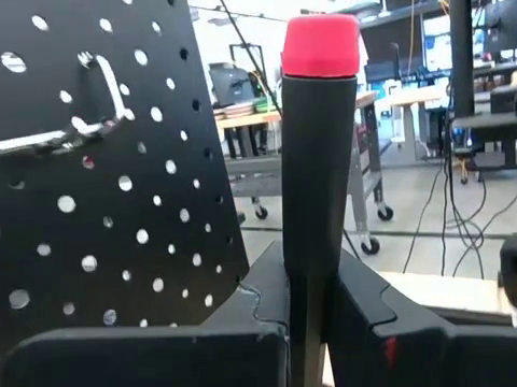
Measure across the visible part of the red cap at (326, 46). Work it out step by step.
Actual span ≈ 1.3 cm
Endpoints: (284, 46), (358, 46)
Span in pixels = 358 − 284 = 74 px
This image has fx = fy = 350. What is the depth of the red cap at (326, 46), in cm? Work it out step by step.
Depth = focal length × actual span / span in pixels = 350 × 1.3 / 74 = 6.1 cm
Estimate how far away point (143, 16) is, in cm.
15.3
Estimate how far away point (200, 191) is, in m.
0.18
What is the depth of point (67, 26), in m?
0.13
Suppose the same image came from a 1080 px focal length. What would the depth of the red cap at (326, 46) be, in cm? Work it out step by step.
Depth = focal length × actual span / span in pixels = 1080 × 1.3 / 74 = 19.0 cm
